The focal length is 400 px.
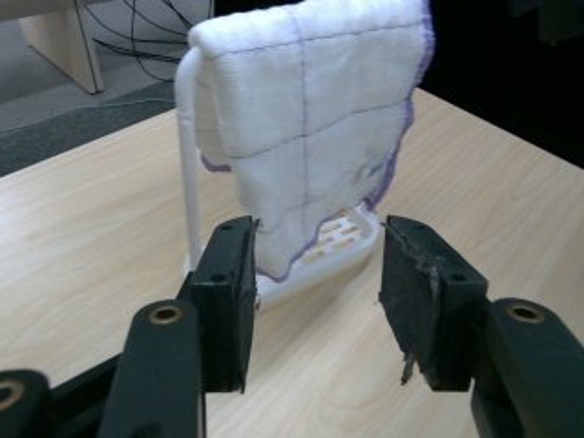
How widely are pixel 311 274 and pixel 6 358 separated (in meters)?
0.207

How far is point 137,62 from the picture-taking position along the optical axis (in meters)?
1.774

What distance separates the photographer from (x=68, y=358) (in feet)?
0.830

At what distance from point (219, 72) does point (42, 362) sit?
220 millimetres

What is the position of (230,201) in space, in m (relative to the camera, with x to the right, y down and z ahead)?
(-0.057, -0.016, 0.368)

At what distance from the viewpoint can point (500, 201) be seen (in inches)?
16.39

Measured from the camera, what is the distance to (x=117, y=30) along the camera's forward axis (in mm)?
1941

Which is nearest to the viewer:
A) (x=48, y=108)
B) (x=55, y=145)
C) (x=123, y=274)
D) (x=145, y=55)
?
(x=123, y=274)

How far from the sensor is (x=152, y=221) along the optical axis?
1.116ft

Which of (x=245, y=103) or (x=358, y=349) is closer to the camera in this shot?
(x=245, y=103)

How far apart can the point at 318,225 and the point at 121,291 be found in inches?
6.18

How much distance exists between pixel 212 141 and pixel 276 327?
5.58 inches

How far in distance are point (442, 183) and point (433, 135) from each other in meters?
0.090

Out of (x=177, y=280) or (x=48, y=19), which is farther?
(x=48, y=19)

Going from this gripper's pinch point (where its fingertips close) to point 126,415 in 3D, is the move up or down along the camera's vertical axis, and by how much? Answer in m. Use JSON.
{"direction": "down", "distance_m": 0.017}

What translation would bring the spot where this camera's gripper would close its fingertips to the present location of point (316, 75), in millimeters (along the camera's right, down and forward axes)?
(3, -72, 65)

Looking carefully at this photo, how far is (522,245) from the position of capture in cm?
37.7

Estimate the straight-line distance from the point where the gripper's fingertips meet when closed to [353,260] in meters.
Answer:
0.215

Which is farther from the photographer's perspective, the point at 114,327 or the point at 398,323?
the point at 114,327

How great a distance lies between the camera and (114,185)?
0.364m

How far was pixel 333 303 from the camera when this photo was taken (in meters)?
0.308

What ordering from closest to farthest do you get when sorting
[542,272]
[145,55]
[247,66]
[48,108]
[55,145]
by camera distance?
1. [247,66]
2. [542,272]
3. [55,145]
4. [48,108]
5. [145,55]

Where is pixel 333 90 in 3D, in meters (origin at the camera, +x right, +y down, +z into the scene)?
(0.020, -0.061, 0.188)

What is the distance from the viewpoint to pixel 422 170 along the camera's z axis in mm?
437

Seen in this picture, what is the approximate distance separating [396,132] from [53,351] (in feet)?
0.852

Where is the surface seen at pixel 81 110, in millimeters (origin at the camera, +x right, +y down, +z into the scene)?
(-795, -410, 1479)

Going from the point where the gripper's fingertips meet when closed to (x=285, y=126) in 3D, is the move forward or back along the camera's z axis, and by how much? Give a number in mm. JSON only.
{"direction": "forward", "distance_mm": 67}
